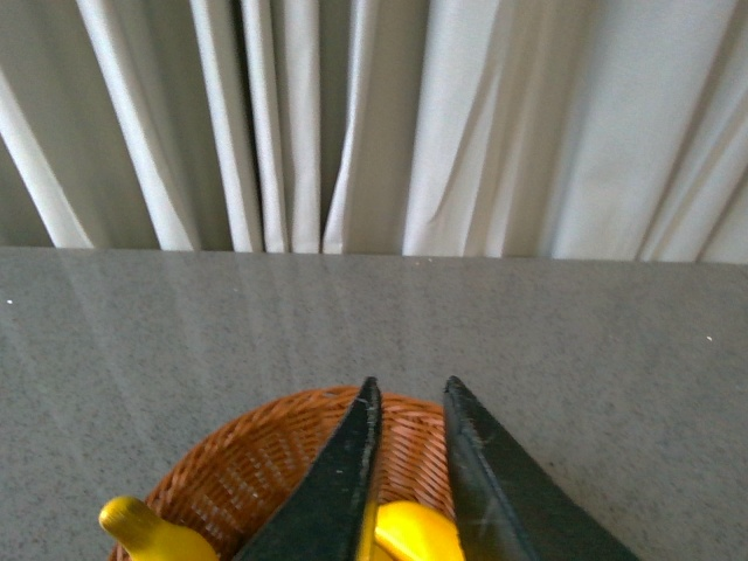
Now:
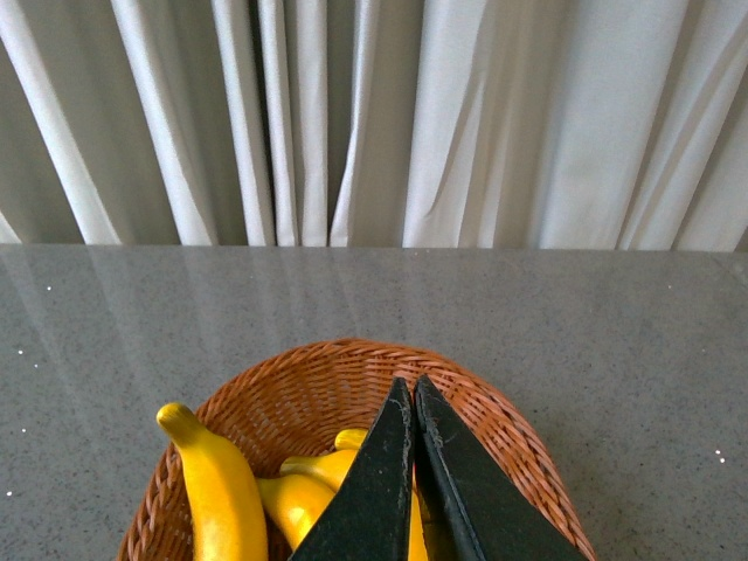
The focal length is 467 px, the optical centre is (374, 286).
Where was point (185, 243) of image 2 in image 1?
[164, 247]
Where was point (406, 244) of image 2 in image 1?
[406, 252]
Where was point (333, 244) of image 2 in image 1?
[327, 251]
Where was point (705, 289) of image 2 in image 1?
[735, 309]
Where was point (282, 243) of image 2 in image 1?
[270, 249]
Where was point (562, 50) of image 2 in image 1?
[589, 40]
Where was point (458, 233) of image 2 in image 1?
[464, 240]
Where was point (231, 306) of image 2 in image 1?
[212, 327]
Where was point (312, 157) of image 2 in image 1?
[303, 157]
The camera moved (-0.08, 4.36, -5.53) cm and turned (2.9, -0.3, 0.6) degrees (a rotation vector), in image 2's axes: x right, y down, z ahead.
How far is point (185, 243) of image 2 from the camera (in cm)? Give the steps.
Match in image 1: (164, 247)
Lens distortion: small
Without the rotation = (164, 247) rotated by (-2.9, 0.3, -0.6) degrees = (167, 273)
Shift in y = 273 − 243 = 30 px
Pixels from centre = 273 − 286 = -13 px
Depth = (focal length × move down − pixels from centre × move ahead) ÷ shift = (467 × 4.36 − (-13) × (-5.53)) ÷ 30 = (2036.12 − 71.89) ÷ 30 = 1964.23 ÷ 30 = 65.5 cm
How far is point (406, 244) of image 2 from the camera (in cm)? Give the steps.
Match in image 1: (406, 252)
Lens distortion: small
Without the rotation = (406, 252) rotated by (-2.9, 0.3, -0.6) degrees = (408, 275)
Shift in y = 275 − 244 = 31 px
Pixels from centre = 275 − 286 = -11 px
Depth = (focal length × move down − pixels from centre × move ahead) ÷ shift = (467 × 4.36 − (-11) × (-5.53)) ÷ 31 = (2036.12 − 60.83) ÷ 31 = 1975.29 ÷ 31 = 63.7 cm
